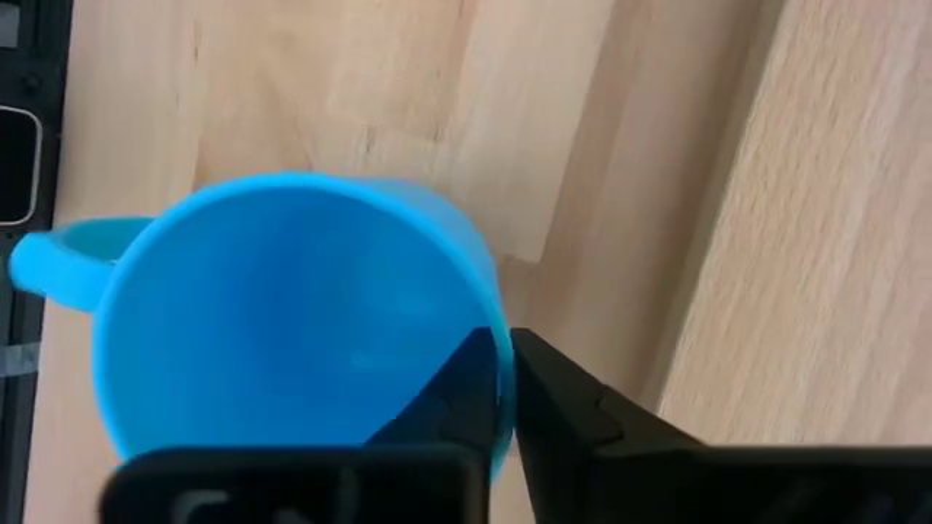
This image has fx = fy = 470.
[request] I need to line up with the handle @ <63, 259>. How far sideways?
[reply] left 10 cm
